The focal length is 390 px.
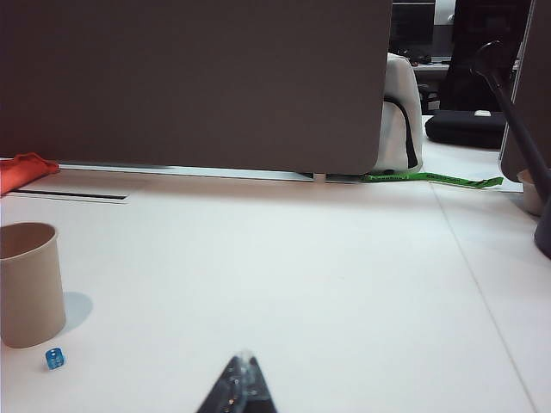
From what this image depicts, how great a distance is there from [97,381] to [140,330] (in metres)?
0.06

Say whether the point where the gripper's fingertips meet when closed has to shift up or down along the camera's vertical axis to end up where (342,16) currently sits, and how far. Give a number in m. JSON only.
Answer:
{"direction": "up", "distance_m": 0.323}

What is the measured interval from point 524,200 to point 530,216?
33mm

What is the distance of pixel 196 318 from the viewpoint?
1.241 feet

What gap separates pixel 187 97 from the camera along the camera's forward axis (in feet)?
2.27

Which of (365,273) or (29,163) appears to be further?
(29,163)

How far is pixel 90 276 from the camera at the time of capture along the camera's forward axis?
0.45 metres

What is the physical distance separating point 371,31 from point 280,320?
1.500 feet

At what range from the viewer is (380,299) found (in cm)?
40.2

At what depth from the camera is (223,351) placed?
1.108 feet

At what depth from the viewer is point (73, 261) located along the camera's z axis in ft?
1.57

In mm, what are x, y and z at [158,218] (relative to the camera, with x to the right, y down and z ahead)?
(-183, 21, 589)

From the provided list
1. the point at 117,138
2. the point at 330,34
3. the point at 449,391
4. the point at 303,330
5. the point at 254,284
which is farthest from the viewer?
the point at 117,138

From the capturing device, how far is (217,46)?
646mm

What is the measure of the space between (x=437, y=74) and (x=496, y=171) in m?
2.94

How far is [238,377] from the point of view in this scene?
0.31 m

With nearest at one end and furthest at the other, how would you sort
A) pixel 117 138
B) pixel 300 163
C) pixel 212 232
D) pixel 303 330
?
pixel 303 330
pixel 212 232
pixel 300 163
pixel 117 138

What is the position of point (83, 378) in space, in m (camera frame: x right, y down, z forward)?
(-0.158, 0.138, 0.314)

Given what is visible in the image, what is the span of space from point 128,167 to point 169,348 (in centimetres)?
56.1

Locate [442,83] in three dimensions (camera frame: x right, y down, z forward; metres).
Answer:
(1.278, -0.962, 3.095)

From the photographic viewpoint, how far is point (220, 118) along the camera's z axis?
2.287 ft

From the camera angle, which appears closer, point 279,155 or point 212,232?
point 212,232

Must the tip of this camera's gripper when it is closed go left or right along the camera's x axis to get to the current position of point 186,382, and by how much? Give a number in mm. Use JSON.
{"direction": "left", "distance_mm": 65}

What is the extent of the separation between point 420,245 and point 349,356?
22.5 centimetres

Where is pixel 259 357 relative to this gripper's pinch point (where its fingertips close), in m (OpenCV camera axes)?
(-0.009, 0.091, 0.235)

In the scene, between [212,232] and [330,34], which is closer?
[212,232]

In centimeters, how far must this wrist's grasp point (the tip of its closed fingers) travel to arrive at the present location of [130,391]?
25.4
